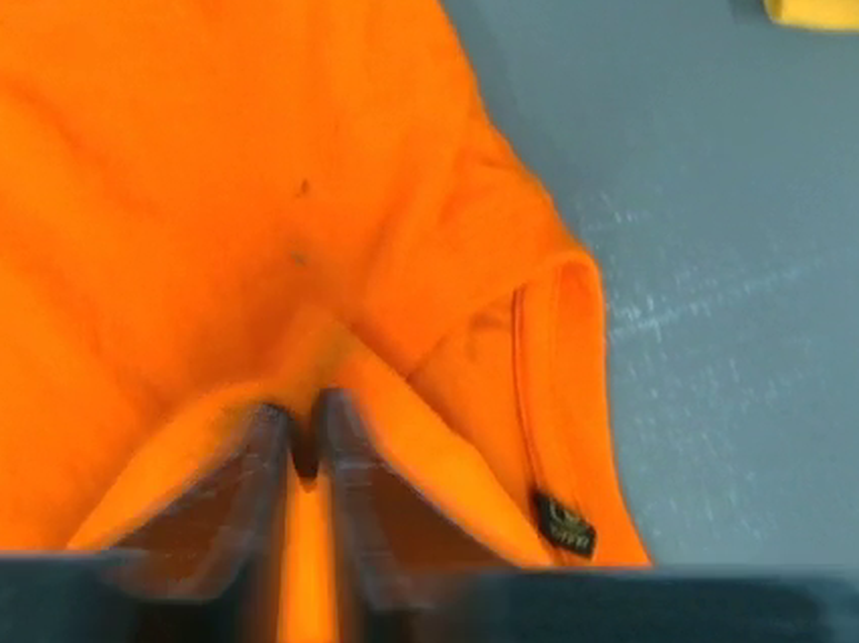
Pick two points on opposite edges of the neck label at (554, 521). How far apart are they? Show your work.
Real size ≈ 2.0 cm
Opposite edges: (531, 505), (594, 549)
Size in the image = √((594 - 531)² + (549 - 505)²) = 77 px
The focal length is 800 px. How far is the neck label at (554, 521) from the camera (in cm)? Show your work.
Distance = focal length · real size / size in the image = 800 · 2.0 / 77 = 20.8 cm
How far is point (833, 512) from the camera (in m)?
0.220
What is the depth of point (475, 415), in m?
0.220
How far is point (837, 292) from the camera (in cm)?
20.7
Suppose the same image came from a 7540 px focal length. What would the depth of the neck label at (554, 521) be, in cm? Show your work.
Distance = focal length · real size / size in the image = 7540 · 2.0 / 77 = 195.8 cm
